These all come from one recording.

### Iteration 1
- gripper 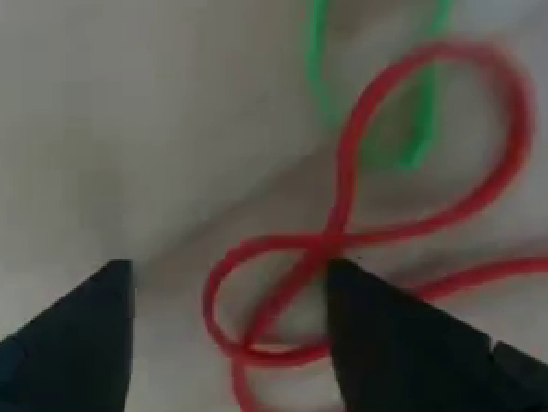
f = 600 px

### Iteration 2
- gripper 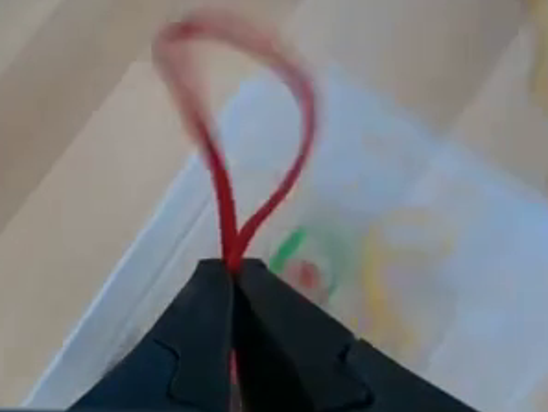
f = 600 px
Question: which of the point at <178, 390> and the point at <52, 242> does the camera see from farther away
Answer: the point at <52, 242>

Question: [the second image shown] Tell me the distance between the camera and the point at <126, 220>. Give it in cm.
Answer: ~27.1 cm

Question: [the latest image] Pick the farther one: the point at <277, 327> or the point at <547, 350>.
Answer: the point at <547, 350>

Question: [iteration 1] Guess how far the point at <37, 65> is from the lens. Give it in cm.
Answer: ~10.0 cm

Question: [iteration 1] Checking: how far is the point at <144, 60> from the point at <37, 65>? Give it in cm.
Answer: ~1.9 cm

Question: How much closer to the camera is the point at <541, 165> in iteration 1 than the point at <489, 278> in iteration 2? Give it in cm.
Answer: 18.3 cm

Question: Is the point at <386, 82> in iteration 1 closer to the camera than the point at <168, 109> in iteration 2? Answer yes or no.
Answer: yes

